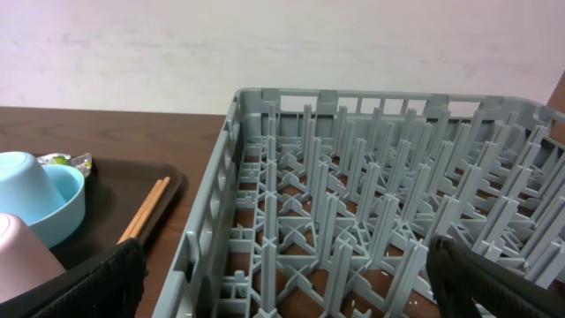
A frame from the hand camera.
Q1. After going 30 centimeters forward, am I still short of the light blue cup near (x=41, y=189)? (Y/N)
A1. N

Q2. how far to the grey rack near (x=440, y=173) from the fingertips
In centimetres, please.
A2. About 36.2 centimeters.

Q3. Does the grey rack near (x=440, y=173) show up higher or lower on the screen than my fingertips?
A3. In the image, the grey rack near (x=440, y=173) appears higher than the fingertips.

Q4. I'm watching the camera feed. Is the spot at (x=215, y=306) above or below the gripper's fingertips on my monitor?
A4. In the camera image, the spot at (x=215, y=306) is below the gripper's fingertips.

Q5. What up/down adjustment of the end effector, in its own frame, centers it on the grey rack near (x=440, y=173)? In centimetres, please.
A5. Shift 10.7 centimeters down.

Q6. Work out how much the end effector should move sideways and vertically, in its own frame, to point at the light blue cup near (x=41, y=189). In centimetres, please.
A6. It's 24.2 centimeters left and 7.7 centimeters down.

